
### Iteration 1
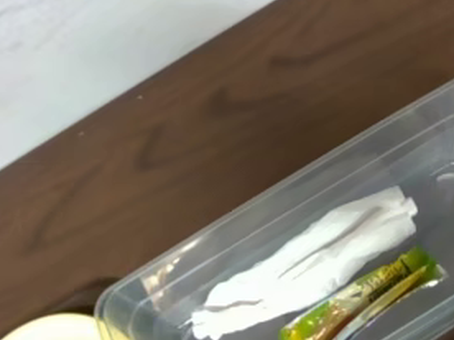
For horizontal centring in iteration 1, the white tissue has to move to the left.

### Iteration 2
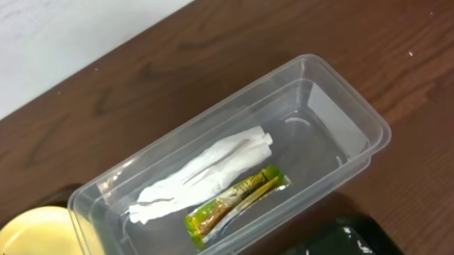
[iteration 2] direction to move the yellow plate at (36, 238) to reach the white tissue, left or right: right
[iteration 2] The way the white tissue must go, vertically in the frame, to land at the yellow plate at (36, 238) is down.
